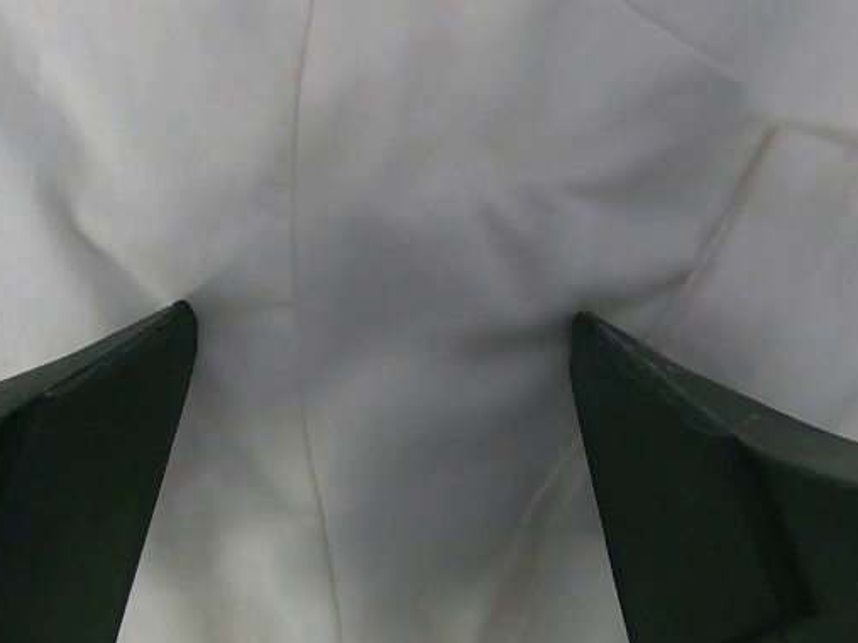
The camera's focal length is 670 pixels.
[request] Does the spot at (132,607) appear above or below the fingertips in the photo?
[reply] below
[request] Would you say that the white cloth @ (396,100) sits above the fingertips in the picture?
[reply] yes
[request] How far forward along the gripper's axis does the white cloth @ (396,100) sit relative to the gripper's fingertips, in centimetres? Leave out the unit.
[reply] 4.0
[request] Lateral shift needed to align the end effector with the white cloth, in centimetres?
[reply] right: 0.3
